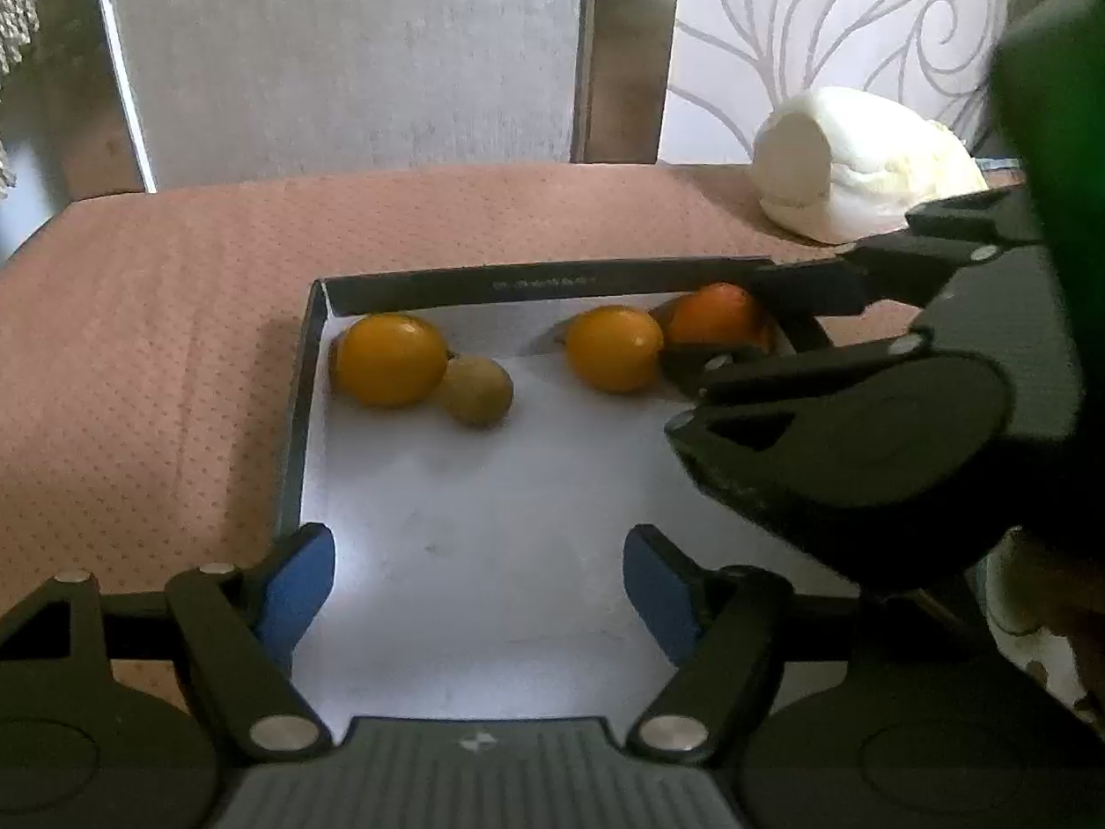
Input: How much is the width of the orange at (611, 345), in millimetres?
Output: about 33 millimetres
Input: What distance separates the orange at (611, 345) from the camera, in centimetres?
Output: about 22.3 centimetres
